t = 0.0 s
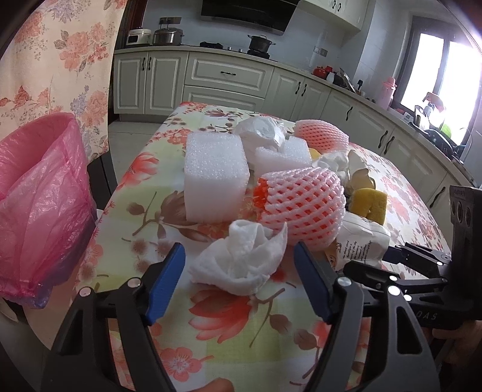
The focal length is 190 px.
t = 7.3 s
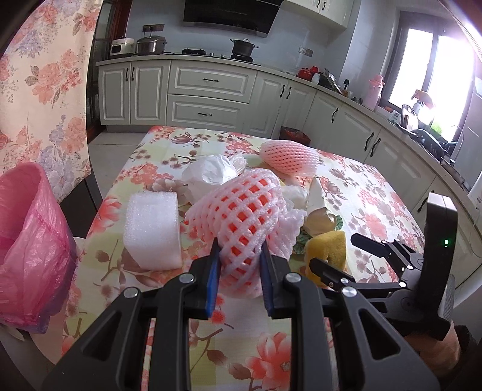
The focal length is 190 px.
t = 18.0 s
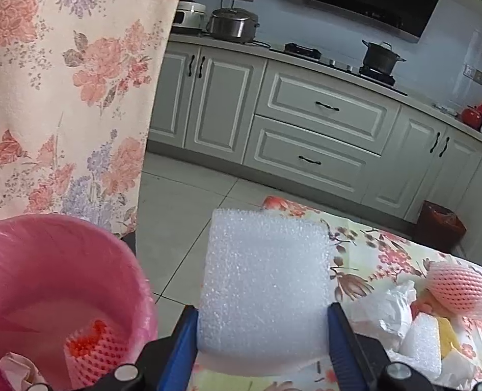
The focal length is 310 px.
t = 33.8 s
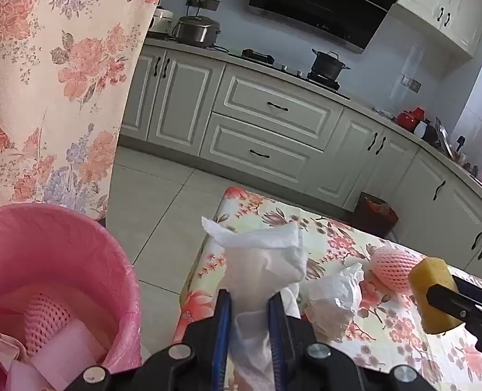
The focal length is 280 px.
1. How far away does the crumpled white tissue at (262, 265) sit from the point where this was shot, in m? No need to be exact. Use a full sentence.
Along the camera's viewing axis, the crumpled white tissue at (262, 265) is 0.1 meters out.
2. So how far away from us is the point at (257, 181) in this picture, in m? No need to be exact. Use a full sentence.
The camera sees the point at (257, 181) at a depth of 1.9 meters.
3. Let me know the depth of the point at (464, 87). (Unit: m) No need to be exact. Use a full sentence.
The distance between the lens and the point at (464, 87) is 1.5 meters.
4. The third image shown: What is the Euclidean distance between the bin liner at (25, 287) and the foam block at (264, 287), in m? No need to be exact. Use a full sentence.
A string stretched from the bin liner at (25, 287) to the foam block at (264, 287) would measure 0.3 meters.
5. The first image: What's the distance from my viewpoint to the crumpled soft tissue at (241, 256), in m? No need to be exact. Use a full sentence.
The camera sees the crumpled soft tissue at (241, 256) at a depth of 0.1 meters.
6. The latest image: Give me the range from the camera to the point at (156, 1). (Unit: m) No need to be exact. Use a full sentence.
The photo places the point at (156, 1) at a depth of 0.5 meters.
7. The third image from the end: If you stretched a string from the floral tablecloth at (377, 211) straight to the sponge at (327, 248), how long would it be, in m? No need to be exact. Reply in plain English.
Straight-line distance, the floral tablecloth at (377, 211) to the sponge at (327, 248): 0.3 meters.
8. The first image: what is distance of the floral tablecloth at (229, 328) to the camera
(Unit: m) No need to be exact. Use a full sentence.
The floral tablecloth at (229, 328) sits 0.1 meters from the camera.
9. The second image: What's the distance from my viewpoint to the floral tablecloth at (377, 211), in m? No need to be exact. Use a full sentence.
In camera coordinates, the floral tablecloth at (377, 211) has a depth of 0.4 meters.
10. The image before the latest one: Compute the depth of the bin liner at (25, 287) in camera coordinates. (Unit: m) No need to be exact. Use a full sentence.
By my estimate, the bin liner at (25, 287) is 0.3 meters from the camera.
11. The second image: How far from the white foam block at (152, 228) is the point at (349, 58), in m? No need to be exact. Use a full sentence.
From the point at (349, 58) to the white foam block at (152, 228) it is 2.2 meters.
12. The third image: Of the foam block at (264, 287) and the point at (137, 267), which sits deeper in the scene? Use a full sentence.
Between the foam block at (264, 287) and the point at (137, 267), the one lying at greater depth is the point at (137, 267).
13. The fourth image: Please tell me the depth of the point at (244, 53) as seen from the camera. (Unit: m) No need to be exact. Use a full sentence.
The point at (244, 53) has a depth from the camera of 1.7 meters.
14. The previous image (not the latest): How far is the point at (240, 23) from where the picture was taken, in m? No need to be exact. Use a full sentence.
Along the camera's viewing axis, the point at (240, 23) is 1.6 meters out.
